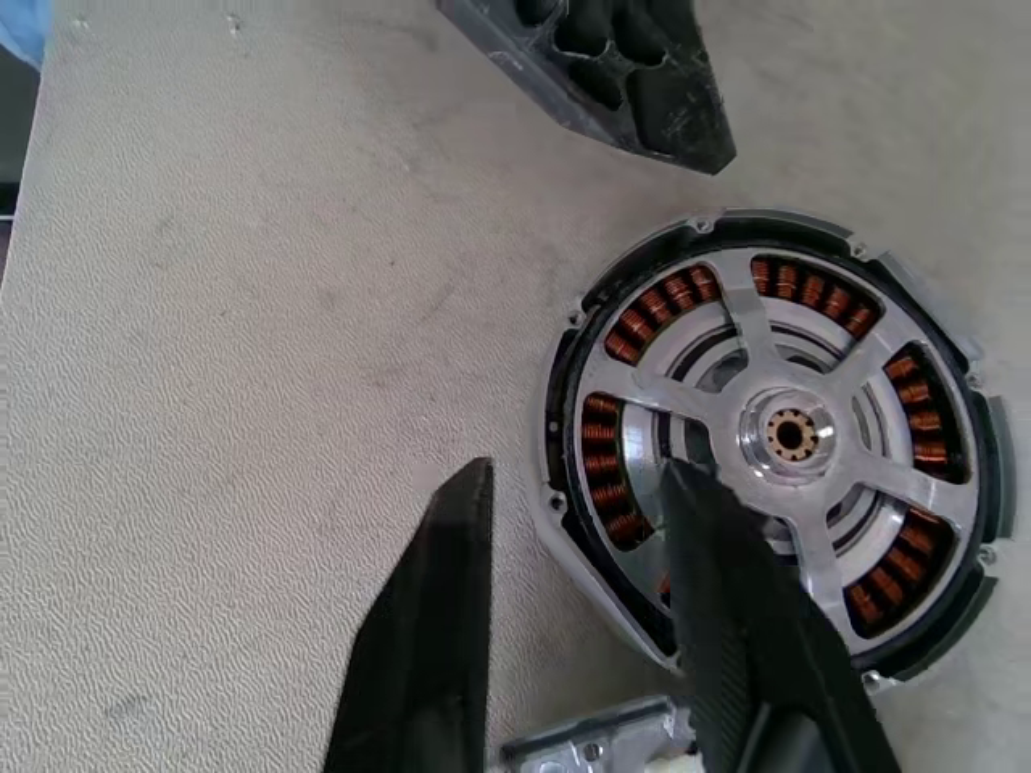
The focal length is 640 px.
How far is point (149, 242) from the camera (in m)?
0.14
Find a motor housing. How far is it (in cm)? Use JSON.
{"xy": [567, 388], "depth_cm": 12.1}
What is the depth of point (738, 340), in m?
0.12
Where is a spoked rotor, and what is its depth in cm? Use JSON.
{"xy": [790, 432], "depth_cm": 11.4}
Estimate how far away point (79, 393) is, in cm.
13.3
